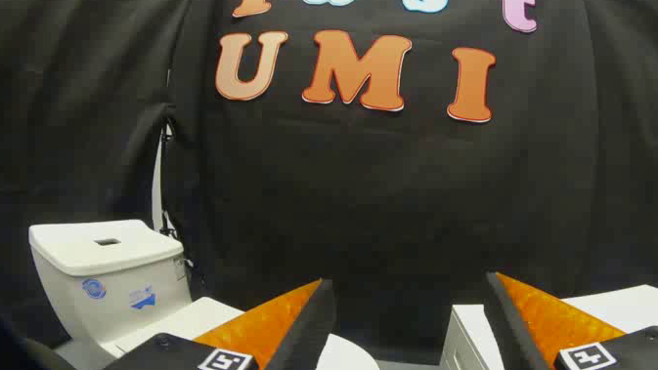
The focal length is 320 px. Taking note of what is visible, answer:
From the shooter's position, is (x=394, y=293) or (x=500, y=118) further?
(x=394, y=293)

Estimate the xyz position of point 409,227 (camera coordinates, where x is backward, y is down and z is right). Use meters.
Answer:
(-1.152, 0.186, 0.290)

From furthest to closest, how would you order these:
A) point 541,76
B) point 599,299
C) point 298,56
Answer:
point 298,56 > point 541,76 > point 599,299

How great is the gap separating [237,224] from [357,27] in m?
1.06

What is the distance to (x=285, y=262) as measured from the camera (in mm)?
1313

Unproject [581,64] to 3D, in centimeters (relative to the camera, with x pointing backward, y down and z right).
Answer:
(-91.1, -55.6, 99.7)

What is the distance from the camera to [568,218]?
0.99 m

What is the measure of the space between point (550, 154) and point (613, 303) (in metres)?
0.74

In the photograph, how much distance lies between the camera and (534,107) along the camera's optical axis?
987 mm

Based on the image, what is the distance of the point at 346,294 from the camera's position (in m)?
1.25

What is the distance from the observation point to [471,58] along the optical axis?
1025 mm

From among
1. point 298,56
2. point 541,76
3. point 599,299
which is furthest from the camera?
point 298,56

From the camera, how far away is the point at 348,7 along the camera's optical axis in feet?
3.74

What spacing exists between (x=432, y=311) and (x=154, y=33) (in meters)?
1.90

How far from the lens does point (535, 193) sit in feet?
3.34

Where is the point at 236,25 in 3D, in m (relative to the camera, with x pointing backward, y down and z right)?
(-1.300, -0.823, -0.490)

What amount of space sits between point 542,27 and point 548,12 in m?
0.12

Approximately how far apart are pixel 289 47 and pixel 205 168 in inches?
27.74

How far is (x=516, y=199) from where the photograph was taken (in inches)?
40.88

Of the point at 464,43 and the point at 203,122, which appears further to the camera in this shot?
the point at 203,122

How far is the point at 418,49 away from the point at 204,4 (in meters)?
1.14

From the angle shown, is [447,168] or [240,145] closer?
[447,168]

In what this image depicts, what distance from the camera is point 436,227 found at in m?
1.12
